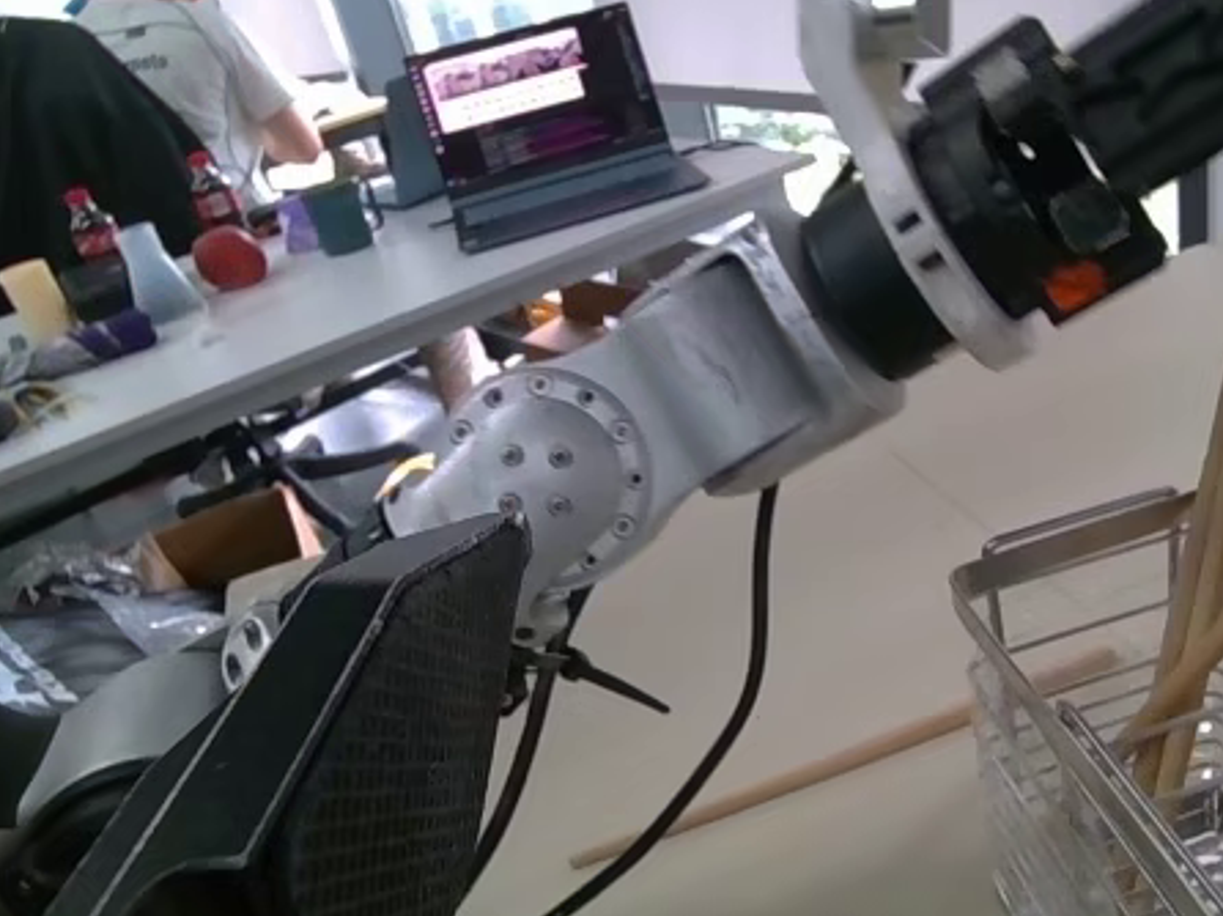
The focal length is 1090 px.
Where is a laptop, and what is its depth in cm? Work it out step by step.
Pixel: (547, 127)
Endpoints: (436, 158), (657, 94)
Apparent span = √((657 - 436)² + (158 - 94)²) = 230 px
Physical span ≈ 31.0 cm
Distance from the camera = focal length · physical span / apparent span = 1090 · 31.0 / 230 = 146.9 cm
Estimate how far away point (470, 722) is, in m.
0.09
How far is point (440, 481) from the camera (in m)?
0.27
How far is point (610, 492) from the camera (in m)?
0.26
